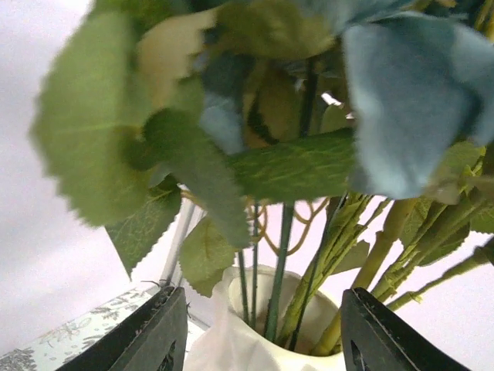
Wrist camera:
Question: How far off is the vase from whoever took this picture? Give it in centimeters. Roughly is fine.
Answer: 15

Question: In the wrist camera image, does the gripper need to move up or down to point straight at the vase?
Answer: down

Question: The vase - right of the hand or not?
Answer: no

